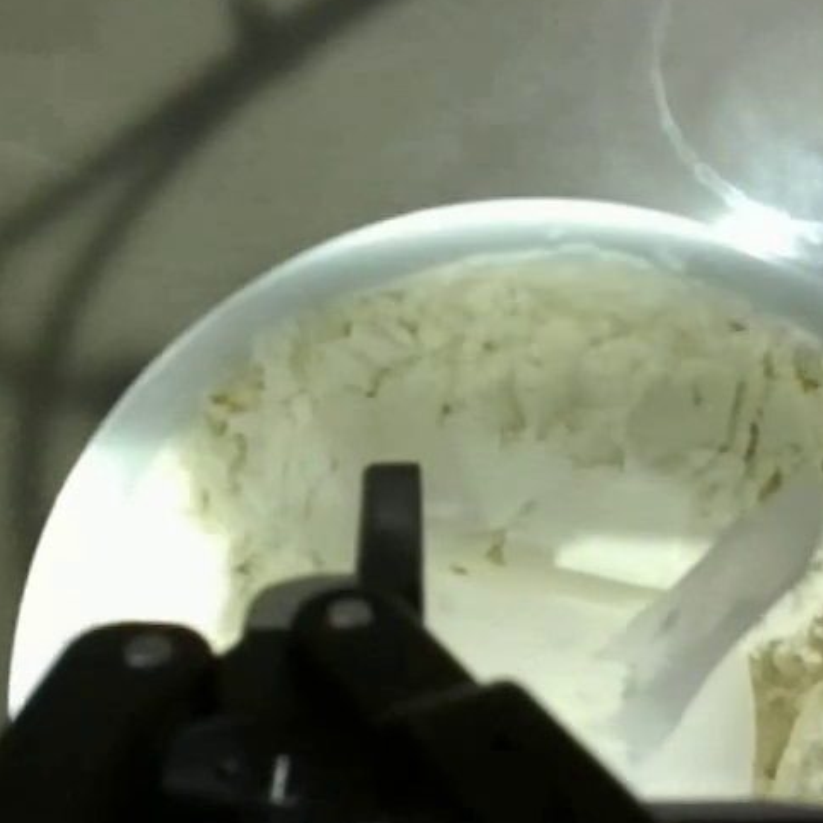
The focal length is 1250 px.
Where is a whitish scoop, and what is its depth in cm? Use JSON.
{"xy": [723, 613], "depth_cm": 18.7}
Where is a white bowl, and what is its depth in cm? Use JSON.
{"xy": [142, 531], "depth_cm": 19.0}
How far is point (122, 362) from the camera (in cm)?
26.5
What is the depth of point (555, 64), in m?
0.248
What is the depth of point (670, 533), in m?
0.189
